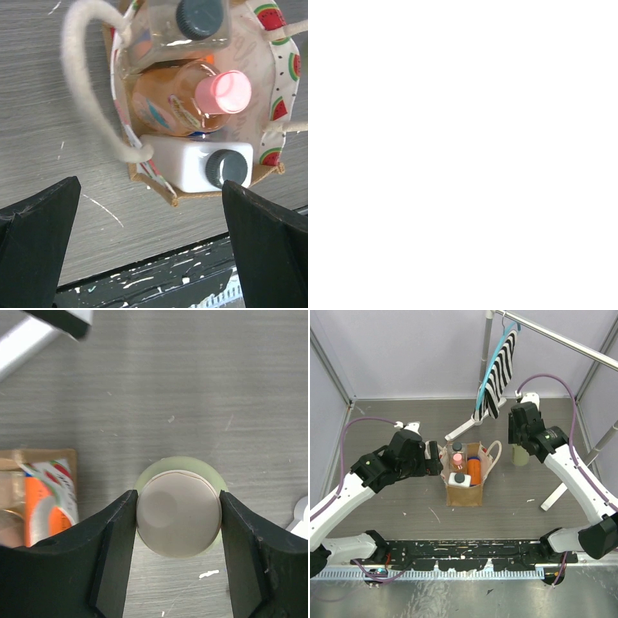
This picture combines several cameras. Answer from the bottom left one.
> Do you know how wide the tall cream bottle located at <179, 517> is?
4.3 cm
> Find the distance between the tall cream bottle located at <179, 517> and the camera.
12.8 cm
